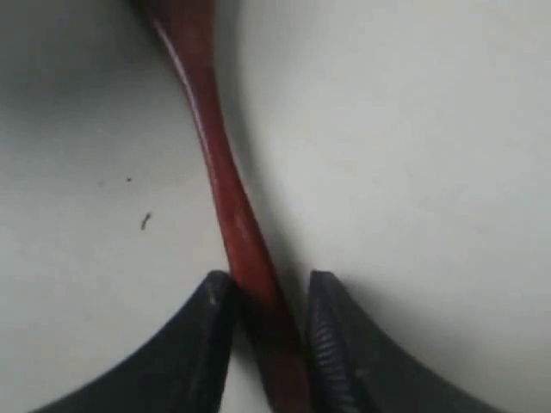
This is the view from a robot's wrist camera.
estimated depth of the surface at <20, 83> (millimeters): 113
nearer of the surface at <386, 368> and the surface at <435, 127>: surface at <386, 368>
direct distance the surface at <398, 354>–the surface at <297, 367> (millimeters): 44
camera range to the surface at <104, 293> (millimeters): 119
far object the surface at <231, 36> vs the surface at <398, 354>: surface at <231, 36>
